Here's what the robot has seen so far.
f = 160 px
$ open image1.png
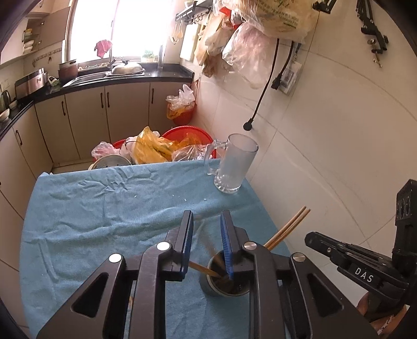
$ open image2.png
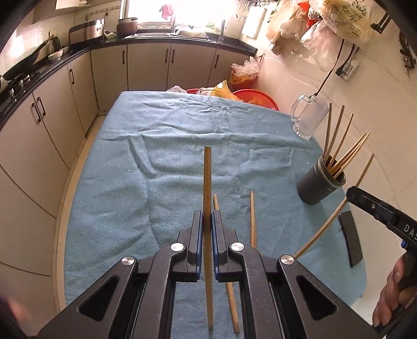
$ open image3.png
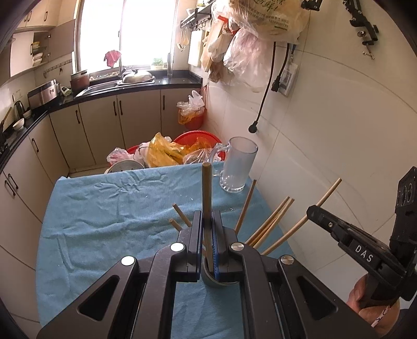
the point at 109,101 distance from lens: 1.017 meters
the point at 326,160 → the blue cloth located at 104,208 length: 0.617 meters
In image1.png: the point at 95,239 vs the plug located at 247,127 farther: The plug located at 247,127
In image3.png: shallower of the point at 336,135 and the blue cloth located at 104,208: The point at 336,135
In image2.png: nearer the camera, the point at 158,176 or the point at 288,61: The point at 158,176
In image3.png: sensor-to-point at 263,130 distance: 0.588 meters
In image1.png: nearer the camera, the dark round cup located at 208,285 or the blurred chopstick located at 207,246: The dark round cup
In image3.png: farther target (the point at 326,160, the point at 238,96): The point at 238,96
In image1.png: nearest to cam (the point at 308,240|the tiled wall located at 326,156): The point at 308,240
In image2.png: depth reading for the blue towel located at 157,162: 0.289 meters
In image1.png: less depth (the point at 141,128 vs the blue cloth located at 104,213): The blue cloth located at 104,213
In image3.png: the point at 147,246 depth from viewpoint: 0.321 meters
